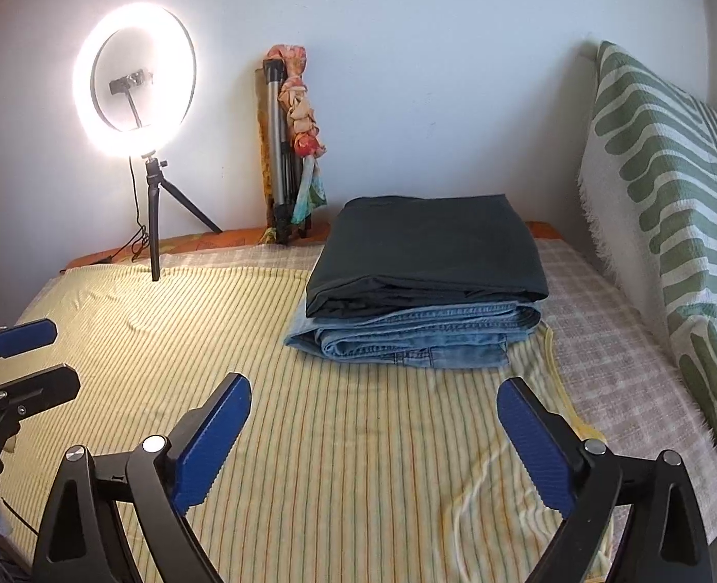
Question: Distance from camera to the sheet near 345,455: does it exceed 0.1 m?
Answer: yes

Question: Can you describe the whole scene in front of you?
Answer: I'm looking at a surface covered with a striped yellowish cloth over a checked one, with a neat pile of dark fabric and blue denim on it. Behind it, against a pale wall, are a ring light on a stand and a collapsed tripod with colourful cloth tied to it. A green and white patterned cushion leans on the right, and my gripper's jaws are in the foreground.

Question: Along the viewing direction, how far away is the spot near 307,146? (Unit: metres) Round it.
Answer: 0.42

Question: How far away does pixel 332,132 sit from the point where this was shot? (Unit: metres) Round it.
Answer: 0.48

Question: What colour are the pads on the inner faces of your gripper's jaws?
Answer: The pads on my gripper's jaws are blue.

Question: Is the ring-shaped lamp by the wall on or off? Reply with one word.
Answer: On

